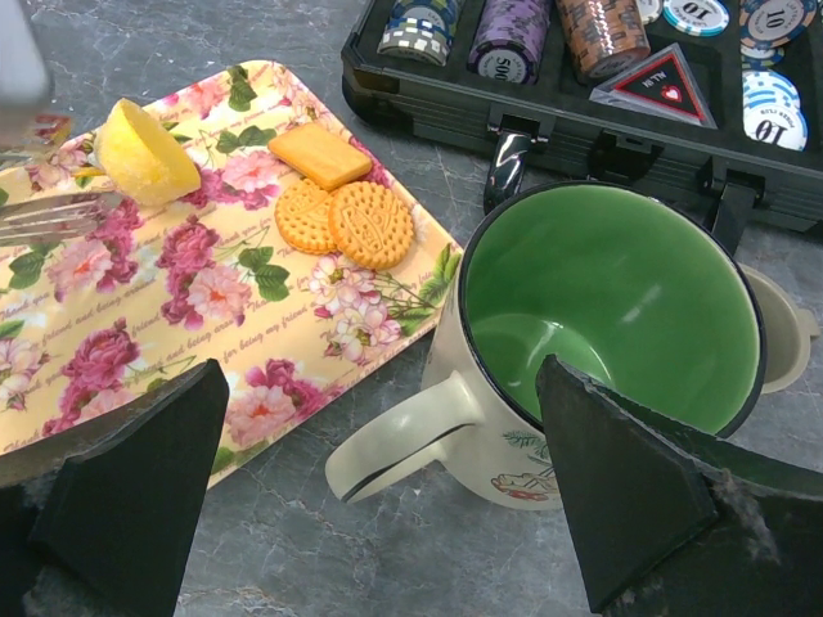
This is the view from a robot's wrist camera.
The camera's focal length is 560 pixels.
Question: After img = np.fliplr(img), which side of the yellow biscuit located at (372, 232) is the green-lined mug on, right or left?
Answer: Left.

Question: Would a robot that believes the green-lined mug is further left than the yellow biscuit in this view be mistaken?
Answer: Yes.

